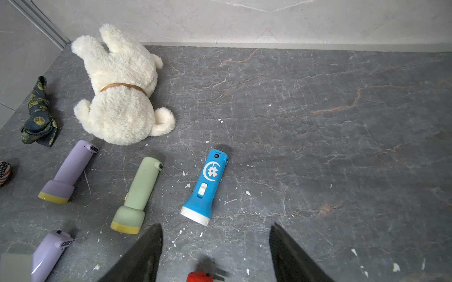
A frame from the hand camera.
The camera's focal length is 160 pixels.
The sideways correction needed to align the end effector with the white plush toy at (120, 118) is 17.4 centimetres left.
Counting only the direction the gripper points, the white plush toy is ahead of the jaw tips by 20.2 centimetres.
